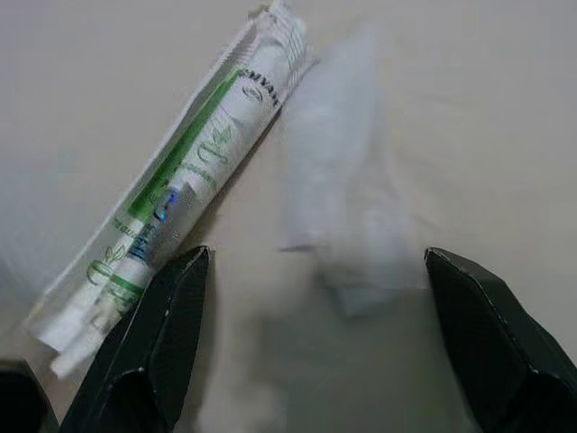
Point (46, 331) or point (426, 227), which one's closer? Point (46, 331)
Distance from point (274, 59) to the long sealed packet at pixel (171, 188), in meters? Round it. 0.05 m
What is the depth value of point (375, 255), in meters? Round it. 0.11 m
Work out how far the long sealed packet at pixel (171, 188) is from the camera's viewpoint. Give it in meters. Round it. 0.10 m
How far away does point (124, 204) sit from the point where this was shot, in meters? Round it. 0.10 m
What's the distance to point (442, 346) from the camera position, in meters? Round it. 0.10 m
